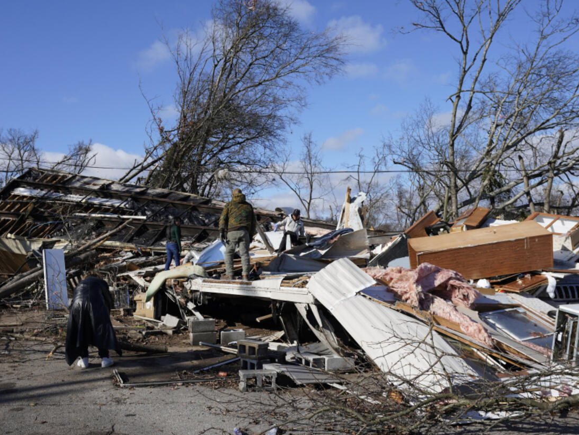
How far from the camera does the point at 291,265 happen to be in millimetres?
10619

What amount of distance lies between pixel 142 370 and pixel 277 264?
441 cm

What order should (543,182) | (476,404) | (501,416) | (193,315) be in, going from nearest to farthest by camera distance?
(476,404), (501,416), (193,315), (543,182)

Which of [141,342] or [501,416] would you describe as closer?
[501,416]

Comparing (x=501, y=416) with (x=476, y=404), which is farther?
(x=501, y=416)

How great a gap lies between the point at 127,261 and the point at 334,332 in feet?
28.6

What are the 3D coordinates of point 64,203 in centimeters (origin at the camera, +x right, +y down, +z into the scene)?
(-733, -45, 1668)

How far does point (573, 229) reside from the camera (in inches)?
427

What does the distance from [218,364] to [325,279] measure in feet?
6.11

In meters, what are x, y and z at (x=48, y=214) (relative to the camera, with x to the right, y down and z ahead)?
(-7.75, -0.09, 16.46)

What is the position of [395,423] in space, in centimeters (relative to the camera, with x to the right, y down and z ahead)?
(79, 154, 387)

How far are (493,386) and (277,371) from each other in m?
2.43

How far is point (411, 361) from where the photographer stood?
5.29m

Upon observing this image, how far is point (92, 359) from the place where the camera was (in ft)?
23.2

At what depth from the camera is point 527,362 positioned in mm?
5733

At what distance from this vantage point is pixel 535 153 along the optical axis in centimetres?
2364

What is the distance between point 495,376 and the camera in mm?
5276

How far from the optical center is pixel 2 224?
53.7 ft

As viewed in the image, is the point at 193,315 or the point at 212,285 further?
the point at 193,315

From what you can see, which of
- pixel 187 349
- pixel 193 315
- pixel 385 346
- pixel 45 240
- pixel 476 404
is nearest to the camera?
pixel 476 404

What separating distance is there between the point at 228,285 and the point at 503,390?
569 centimetres

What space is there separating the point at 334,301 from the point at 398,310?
2.66 feet

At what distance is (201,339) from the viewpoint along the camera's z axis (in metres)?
8.48
